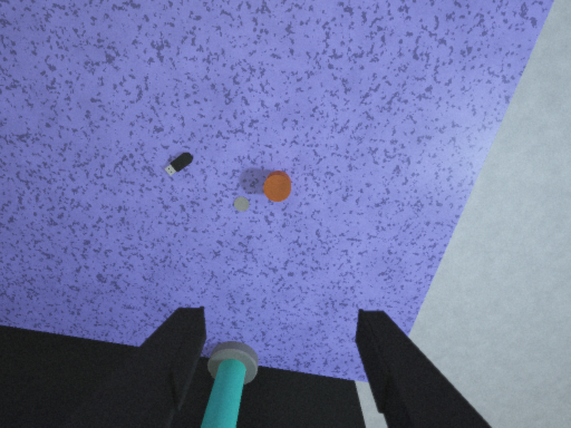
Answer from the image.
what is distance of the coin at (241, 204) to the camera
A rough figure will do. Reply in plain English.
Its depth is about 385 millimetres.

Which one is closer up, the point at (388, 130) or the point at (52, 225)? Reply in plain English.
The point at (388, 130), it seems.

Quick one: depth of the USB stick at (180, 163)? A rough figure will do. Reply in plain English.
Approximately 361 millimetres.

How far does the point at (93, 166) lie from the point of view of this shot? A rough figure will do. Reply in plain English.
374 millimetres, roughly.

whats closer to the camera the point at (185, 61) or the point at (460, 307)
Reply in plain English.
The point at (185, 61), I think.

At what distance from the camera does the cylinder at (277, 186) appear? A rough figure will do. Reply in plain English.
Maybe 346 millimetres.

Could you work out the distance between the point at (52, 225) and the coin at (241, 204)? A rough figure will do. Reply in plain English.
approx 298 millimetres

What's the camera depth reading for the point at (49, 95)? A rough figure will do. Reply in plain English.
Depth: 344 millimetres.

